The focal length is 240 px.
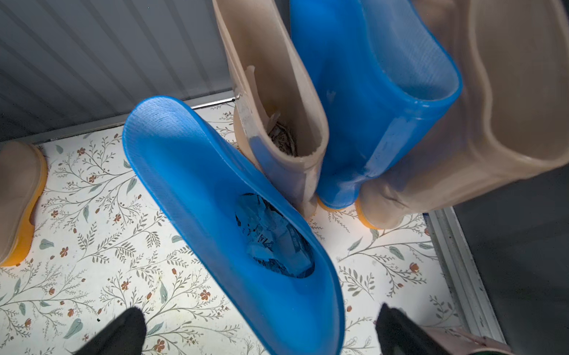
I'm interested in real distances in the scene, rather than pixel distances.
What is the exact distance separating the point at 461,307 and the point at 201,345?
35.7 centimetres

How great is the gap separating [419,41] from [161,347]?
1.451 feet

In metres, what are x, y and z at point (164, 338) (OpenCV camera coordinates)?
(-0.178, 0.222, 0.342)

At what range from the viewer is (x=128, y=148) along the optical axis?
14.6 centimetres

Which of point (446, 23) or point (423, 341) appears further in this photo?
point (446, 23)

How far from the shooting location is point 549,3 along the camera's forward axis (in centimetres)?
14.8

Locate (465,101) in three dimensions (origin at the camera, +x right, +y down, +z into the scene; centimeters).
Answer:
(9.9, -3.9, 14.5)

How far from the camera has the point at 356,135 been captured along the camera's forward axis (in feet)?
0.651

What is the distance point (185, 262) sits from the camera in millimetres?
381

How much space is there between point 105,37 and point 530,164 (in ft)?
1.712

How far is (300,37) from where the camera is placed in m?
0.217

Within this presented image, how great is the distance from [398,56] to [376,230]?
0.272m

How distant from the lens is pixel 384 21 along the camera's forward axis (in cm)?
16.4

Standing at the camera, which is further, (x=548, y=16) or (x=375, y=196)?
(x=375, y=196)

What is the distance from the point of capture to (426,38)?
0.151m

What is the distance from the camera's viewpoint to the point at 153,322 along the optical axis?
35.1 centimetres

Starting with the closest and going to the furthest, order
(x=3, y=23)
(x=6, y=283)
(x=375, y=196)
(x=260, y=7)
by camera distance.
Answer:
1. (x=260, y=7)
2. (x=375, y=196)
3. (x=3, y=23)
4. (x=6, y=283)

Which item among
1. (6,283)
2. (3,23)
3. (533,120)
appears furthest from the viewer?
(6,283)

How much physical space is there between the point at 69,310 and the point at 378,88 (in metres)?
0.522

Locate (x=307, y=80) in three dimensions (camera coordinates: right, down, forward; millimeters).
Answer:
(12, -52, 145)

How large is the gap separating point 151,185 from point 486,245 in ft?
1.383

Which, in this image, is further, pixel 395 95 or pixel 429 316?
pixel 429 316

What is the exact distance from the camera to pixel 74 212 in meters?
0.429
